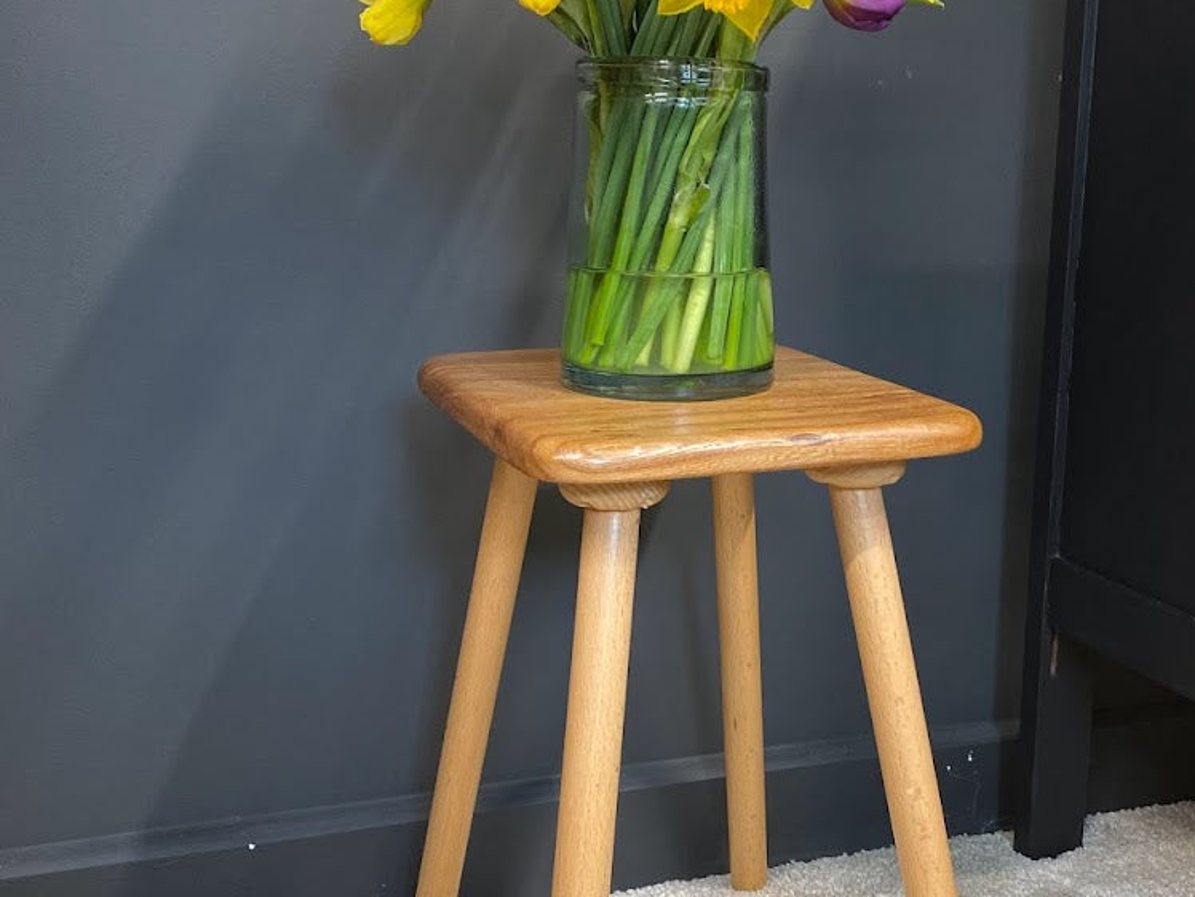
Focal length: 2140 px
What is the maximum extent of the vase base at [668, 384]? Roughly is fine.
Around 101mm, longest side.

The bundle of stems at [671, 210] — how long is it? Roughly is fine.
Around 170mm, longest side.

If I drew a straight line from the bundle of stems at [671, 210] to the wooden side table at [611, 501], how long would it be? Roughly is fine.
Looks like 153mm.

Looking at the bundle of stems at [671, 210], how wide is it? Roughly is fine.
It measures about 85mm.

How far is the wooden side table at [611, 501] from me, looking through this camera? Roughly is fine.
The wooden side table at [611, 501] sits about 975mm away.

